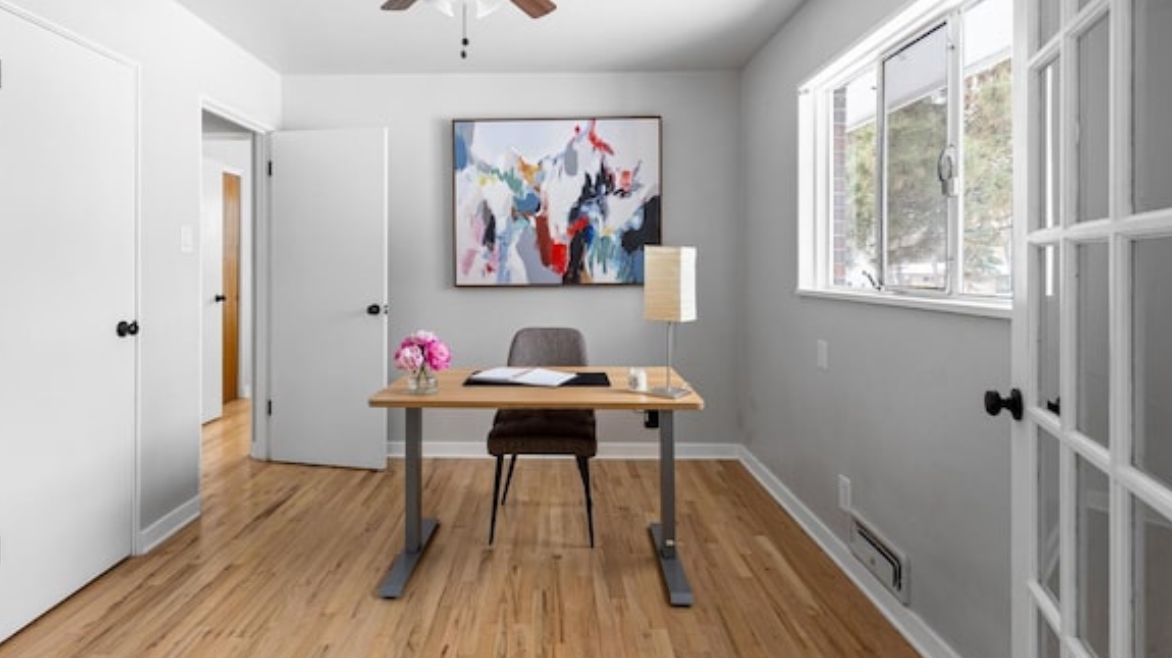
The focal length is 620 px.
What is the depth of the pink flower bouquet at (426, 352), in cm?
246.3
